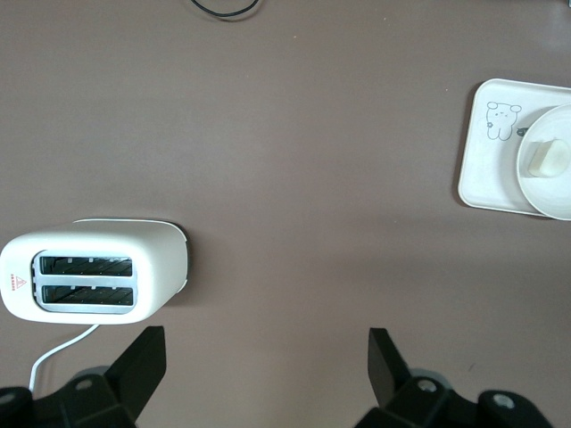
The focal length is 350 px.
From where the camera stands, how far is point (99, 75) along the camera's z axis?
1.963 feet

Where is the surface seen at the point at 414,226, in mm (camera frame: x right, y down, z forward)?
(227, 16, 622)

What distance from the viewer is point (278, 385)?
65.8 centimetres

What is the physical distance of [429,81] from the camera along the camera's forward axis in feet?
1.951

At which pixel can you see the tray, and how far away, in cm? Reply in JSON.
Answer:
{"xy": [485, 170], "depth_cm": 60.6}

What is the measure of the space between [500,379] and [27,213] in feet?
3.071

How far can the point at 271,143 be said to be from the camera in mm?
609

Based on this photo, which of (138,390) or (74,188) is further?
(74,188)

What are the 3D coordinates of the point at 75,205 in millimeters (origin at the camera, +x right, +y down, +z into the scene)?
(-387, -22, 624)

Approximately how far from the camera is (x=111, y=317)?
483 mm

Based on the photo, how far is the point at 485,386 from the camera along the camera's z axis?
0.653m

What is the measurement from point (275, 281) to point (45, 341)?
452 mm

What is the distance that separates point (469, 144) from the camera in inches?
23.69

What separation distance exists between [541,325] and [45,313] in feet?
2.733

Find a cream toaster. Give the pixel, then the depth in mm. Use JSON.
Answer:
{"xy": [94, 277], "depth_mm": 497}

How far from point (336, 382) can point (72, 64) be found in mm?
747

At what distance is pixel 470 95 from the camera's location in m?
0.597

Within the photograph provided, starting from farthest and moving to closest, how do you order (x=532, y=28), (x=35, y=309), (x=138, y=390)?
1. (x=532, y=28)
2. (x=35, y=309)
3. (x=138, y=390)
